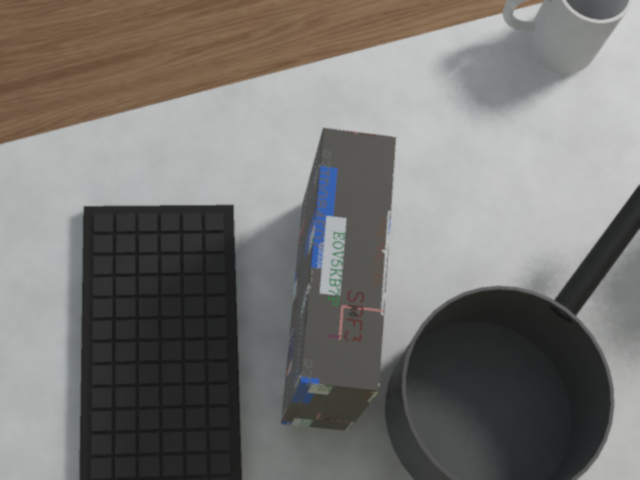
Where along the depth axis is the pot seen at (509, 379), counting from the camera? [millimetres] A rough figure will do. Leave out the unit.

1000

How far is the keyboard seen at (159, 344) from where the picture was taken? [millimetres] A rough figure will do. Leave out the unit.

965

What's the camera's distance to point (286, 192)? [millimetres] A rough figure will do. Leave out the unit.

1038

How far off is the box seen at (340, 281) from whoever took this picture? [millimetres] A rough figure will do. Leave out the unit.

844

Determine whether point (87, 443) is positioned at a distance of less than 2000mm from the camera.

yes

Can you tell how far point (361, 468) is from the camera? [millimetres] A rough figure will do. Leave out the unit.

964

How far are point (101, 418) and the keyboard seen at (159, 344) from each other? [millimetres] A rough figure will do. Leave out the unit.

77

